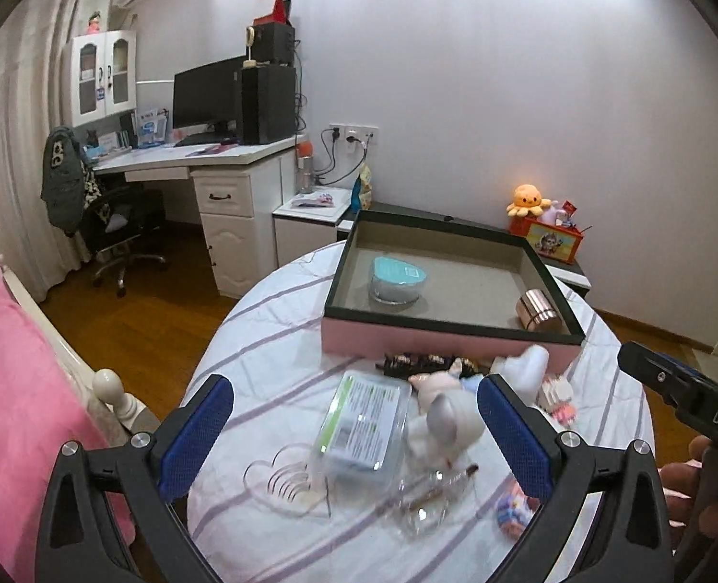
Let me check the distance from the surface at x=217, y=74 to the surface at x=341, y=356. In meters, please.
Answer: Just about 1.588 m.
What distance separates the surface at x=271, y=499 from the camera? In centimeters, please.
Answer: 16.9 cm or so.
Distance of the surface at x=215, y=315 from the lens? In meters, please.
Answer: 1.307 m or so.
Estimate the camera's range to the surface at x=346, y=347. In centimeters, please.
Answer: Roughly 28.6 cm.
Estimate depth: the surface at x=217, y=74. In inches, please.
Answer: Approximately 42.7 in.
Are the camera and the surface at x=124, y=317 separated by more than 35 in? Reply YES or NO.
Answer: YES.
